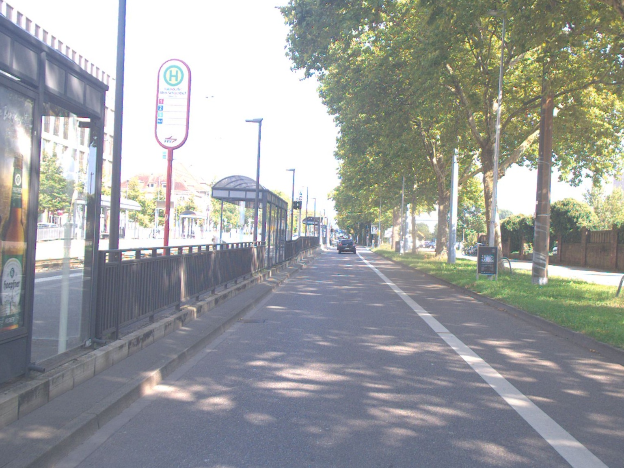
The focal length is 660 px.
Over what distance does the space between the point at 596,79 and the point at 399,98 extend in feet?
35.3

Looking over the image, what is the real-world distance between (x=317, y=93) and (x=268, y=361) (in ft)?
111

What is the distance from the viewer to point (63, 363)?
19.9 ft

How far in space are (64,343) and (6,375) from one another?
1.18 metres

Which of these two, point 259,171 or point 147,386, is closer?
point 147,386

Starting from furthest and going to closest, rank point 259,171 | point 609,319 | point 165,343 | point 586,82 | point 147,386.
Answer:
point 586,82 → point 259,171 → point 609,319 → point 165,343 → point 147,386

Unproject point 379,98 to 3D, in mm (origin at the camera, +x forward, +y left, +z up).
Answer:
(30988, -3193, 6160)

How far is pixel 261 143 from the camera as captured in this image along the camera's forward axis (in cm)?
2085

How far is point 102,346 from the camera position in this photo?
678 cm

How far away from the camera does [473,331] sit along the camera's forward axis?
11.0m

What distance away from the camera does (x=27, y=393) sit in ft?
16.6

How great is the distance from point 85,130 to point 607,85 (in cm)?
2086

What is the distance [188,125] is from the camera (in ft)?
34.6

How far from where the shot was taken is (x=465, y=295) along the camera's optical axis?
18.1m

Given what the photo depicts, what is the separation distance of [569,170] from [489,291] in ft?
94.7

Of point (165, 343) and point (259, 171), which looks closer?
point (165, 343)

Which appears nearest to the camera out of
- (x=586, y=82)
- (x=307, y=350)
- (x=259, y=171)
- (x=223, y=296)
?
(x=307, y=350)

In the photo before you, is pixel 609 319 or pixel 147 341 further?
pixel 609 319

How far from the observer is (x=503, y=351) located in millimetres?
9026

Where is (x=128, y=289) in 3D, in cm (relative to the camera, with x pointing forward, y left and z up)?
(760, 210, -60)

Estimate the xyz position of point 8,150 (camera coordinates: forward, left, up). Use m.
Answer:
(4.79, 2.17, 0.57)

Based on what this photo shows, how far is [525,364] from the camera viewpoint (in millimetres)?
8145

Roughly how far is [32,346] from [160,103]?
614 centimetres
